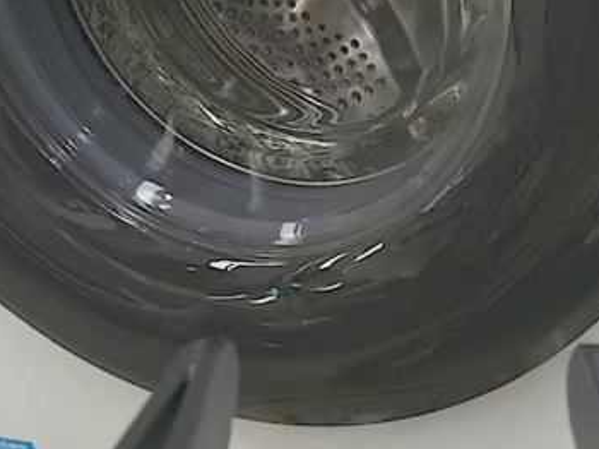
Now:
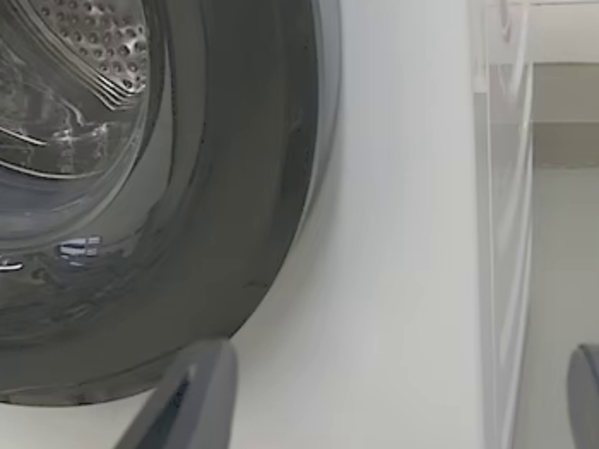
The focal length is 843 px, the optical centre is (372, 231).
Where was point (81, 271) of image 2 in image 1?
[375, 281]
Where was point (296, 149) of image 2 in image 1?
out of view
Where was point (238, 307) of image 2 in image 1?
[571, 324]
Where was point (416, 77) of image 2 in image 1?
out of view
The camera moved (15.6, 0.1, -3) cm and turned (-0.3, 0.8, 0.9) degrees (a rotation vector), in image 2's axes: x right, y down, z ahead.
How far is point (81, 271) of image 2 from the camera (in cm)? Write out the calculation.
Match in image 1: (375, 281)
Lens distortion: small
Corrected for the turn = (375, 281) rotated by (0.3, -0.8, -0.9) degrees = (364, 277)
Disparity in x = 364 - 81 = 283 px
Pixels from centre = 364 - 372 = -8 px
Depth = (focal length * move right - pixels from centre * move ahead) / disparity = (843 * 15.6 - (-8) * (-3)) / 283 = (13150.8 - 24) / 283 = 13126.8 / 283 = 46.4 cm
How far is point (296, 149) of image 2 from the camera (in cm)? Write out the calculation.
Match in image 1: out of view, so can't triangulate
Estimated depth: about 36.8 cm
